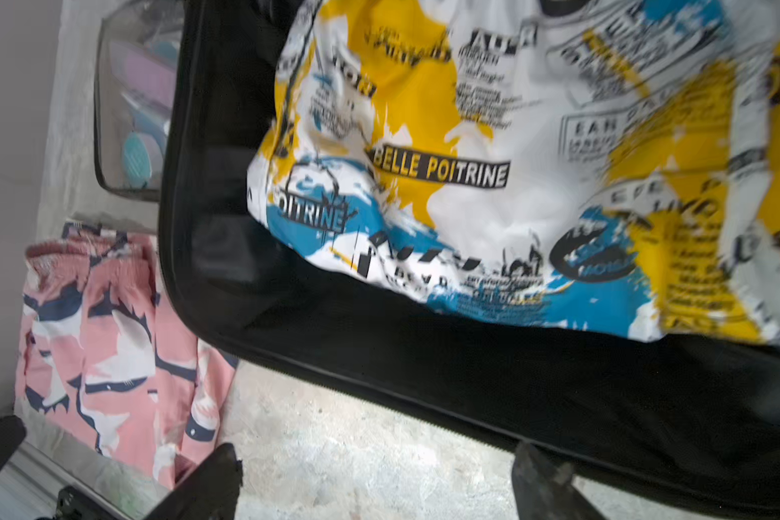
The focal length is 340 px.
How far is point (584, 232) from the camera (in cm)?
17.6
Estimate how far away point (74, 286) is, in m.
0.399
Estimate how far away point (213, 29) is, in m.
0.230
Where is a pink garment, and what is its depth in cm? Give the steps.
Position in the image: (118, 373)
Edge pixels: (95, 449), (149, 235)
Apparent size = sqrt((149 - 95)**2 + (449 - 235)**2) = 221 px
Actual size ~ 28.4 cm
Depth = focal length * actual size / apparent size = 340 * 28.4 / 221 = 43.7 cm
